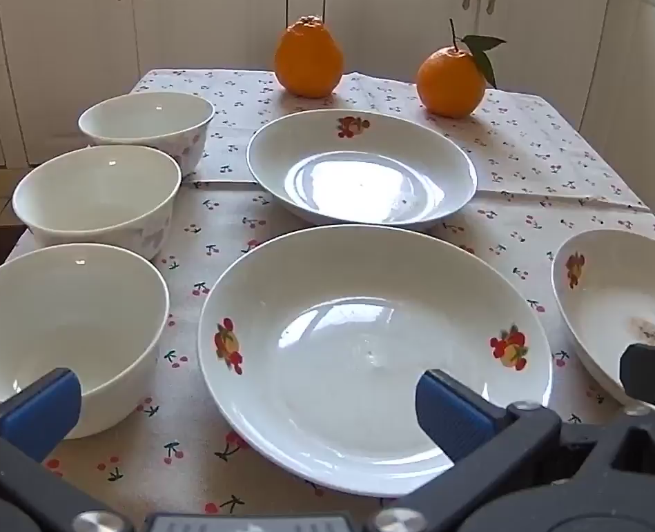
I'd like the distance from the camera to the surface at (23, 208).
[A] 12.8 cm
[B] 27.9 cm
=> B
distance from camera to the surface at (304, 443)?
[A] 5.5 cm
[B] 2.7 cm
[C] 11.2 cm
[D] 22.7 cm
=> D
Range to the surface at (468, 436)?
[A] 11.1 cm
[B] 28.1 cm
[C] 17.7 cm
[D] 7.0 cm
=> A
